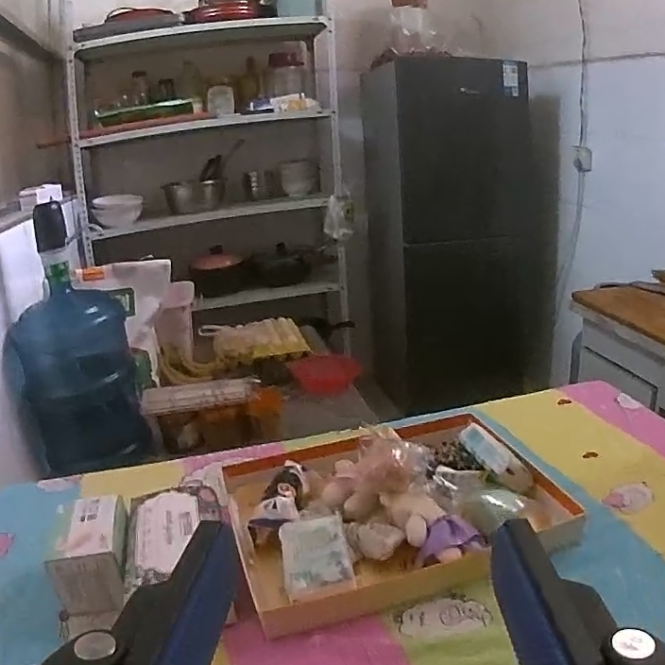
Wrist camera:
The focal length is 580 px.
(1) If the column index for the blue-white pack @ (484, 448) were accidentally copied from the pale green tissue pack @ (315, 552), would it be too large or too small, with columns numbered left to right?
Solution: Too small
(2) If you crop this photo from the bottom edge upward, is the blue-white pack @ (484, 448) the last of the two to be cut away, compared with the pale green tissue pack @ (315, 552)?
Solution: Yes
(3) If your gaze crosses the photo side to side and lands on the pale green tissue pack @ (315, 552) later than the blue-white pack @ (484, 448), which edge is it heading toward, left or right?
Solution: Left
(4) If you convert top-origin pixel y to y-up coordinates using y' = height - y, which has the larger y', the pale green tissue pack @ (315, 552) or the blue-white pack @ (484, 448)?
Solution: The blue-white pack
